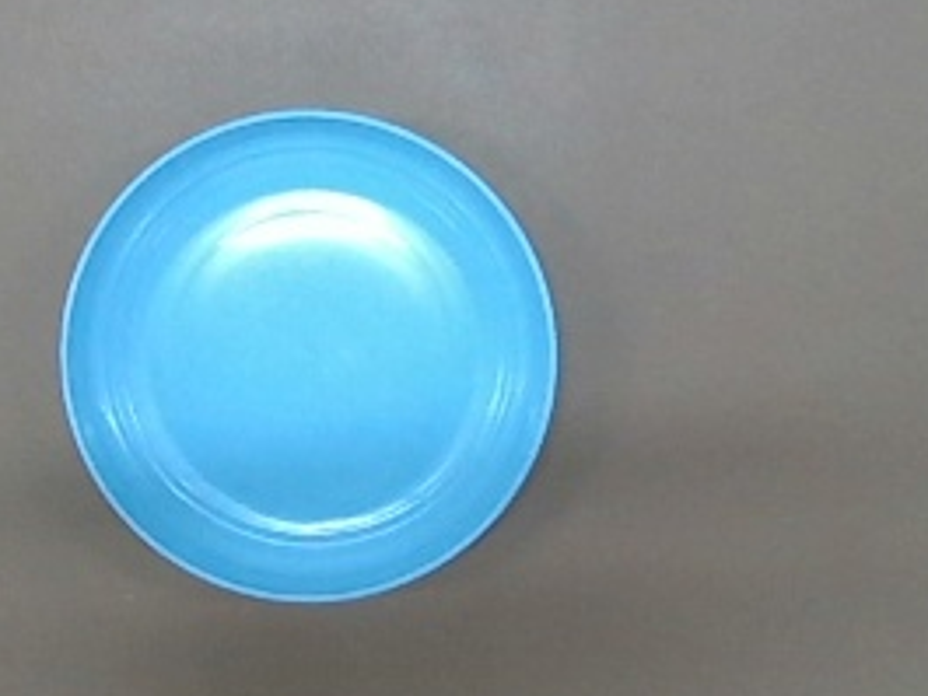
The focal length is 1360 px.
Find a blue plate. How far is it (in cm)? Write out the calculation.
Position in the image: (306, 354)
Opposite edges: (61, 358), (558, 358)
Span in pixels = 558 − 61 = 497 px
Real span ≈ 19.9 cm
Depth = focal length × real span ÷ span in pixels = 1360 × 19.9 ÷ 497 = 54.5 cm
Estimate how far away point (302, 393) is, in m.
0.561
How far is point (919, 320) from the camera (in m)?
0.562
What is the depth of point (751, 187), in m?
0.559
